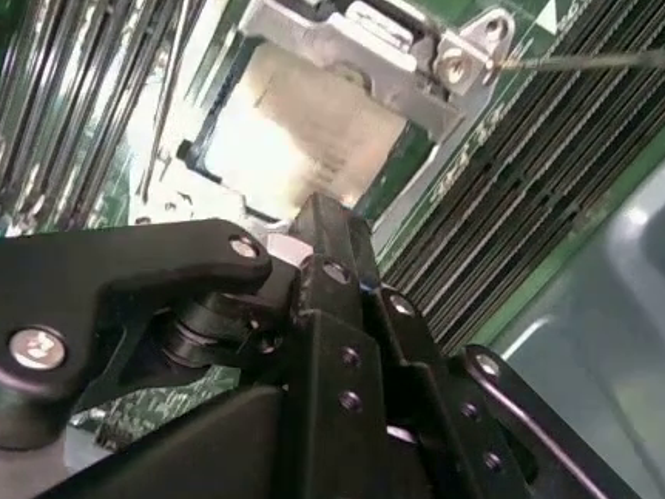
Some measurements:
[request] how far away is point (187, 36) from the cpu at (289, 130)
Roughly is fine. Tell me briefly.
[reply] Best guess: 3 cm.
[request] how far away is point (354, 303) from point (397, 54)
Roughly is fine. Answer in a sentence.
[reply] The distance is about 7 cm.
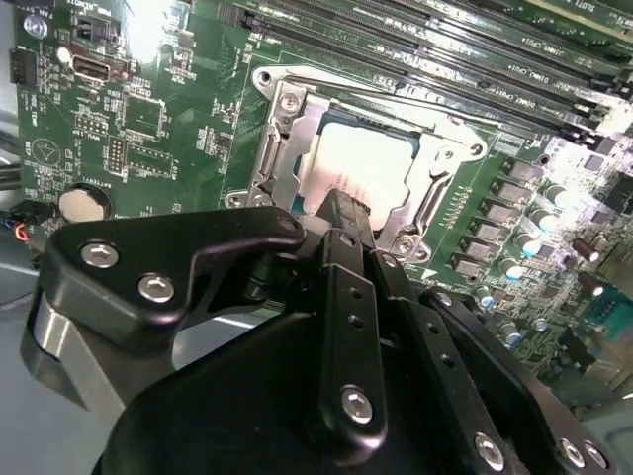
[request] how far away is the cpu at (358, 170) from point (36, 145)
Roughly is fine. Tell me briefly.
[reply] Best guess: 14 cm.
[request] how far away is point (450, 218) from point (535, 389)
Roughly is fine. Answer in a sentence.
[reply] The distance is about 10 cm.
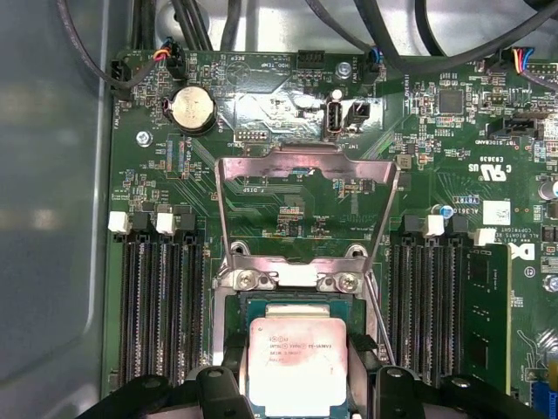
[request] how far away is point (188, 149) from the green motherboard at (287, 210)
Roughly is fine. Tell me briefly.
[reply] Best guess: 6 cm.
[request] how far away is the cpu at (298, 350) from the green memory stick at (483, 305)
Roughly is fine. Answer in a sentence.
[reply] The distance is about 8 cm.
